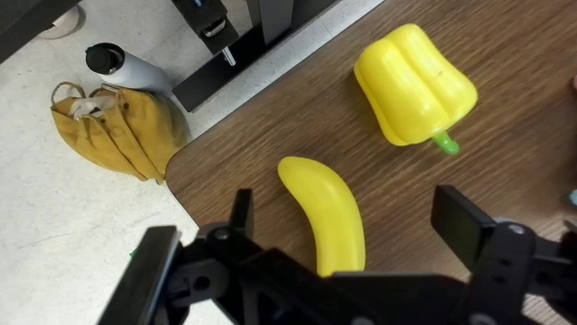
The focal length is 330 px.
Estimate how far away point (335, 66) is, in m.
0.203
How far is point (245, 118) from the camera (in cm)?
20.4
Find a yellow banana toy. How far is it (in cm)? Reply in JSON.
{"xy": [335, 211], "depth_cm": 19.0}
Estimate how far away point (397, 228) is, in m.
0.217
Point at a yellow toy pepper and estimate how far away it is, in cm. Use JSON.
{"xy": [414, 86], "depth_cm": 16.4}
